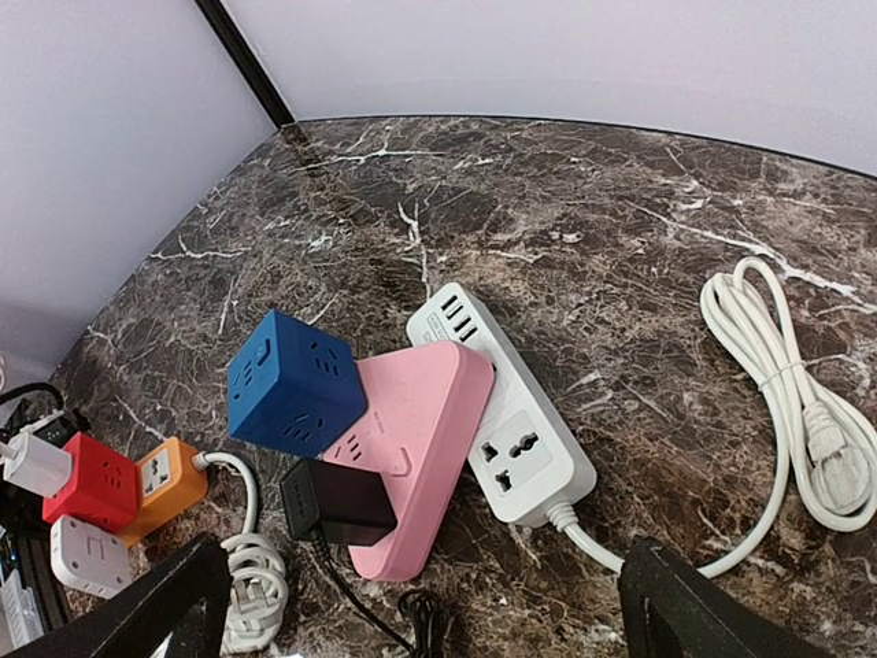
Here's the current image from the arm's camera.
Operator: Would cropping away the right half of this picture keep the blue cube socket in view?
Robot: Yes
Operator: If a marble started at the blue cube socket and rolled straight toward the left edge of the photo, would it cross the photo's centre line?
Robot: No
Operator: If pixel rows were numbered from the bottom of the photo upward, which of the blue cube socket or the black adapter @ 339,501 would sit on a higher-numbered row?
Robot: The blue cube socket
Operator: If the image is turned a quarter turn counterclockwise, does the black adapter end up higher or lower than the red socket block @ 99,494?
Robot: Higher
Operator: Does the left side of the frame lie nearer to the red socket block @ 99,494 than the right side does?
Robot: Yes
